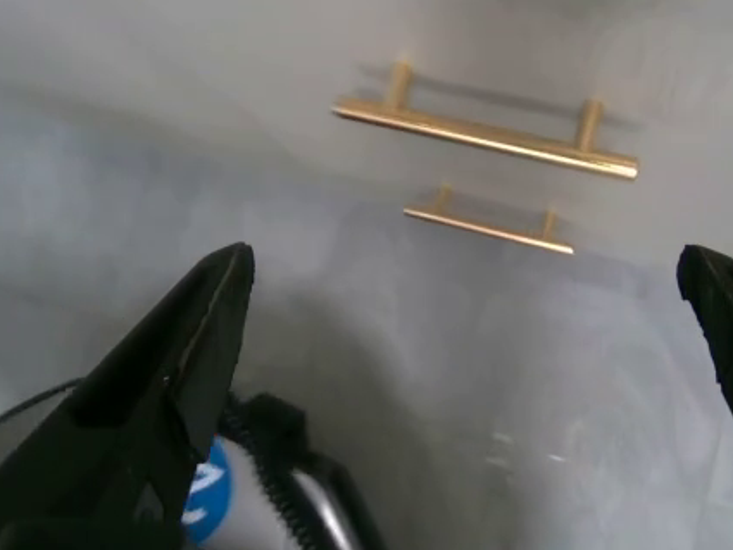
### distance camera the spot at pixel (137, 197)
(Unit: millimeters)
~809 mm

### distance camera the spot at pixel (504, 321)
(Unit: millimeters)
~670 mm

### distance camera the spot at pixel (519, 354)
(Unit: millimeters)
~661 mm

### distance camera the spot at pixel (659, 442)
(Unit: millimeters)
~612 mm

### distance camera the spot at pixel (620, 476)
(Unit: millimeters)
~618 mm

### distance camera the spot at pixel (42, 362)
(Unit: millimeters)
~811 mm

